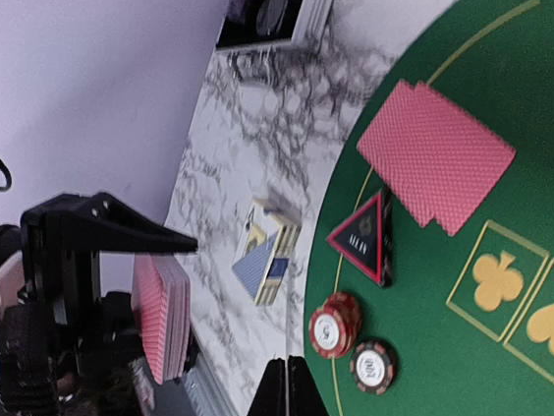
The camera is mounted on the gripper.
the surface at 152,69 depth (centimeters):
54.1
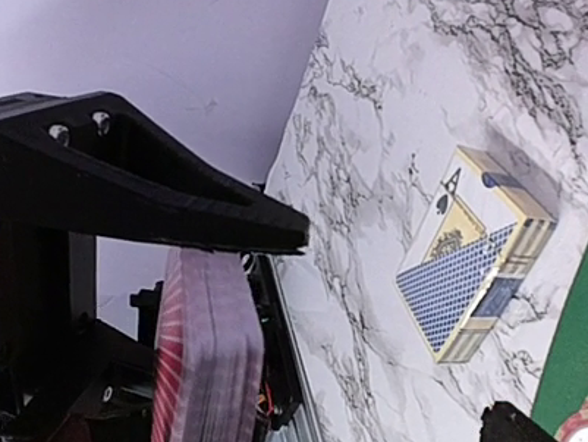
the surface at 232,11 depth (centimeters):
51.3
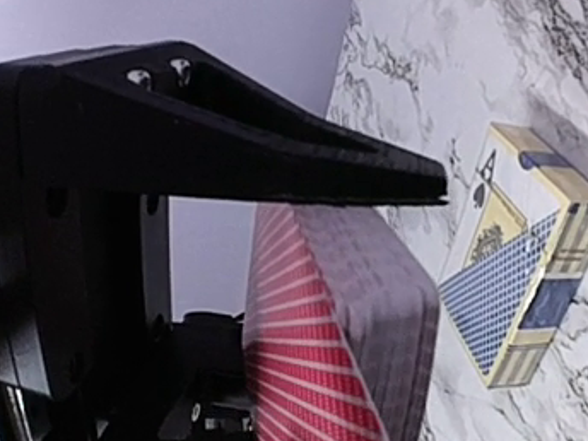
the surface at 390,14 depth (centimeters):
40.4
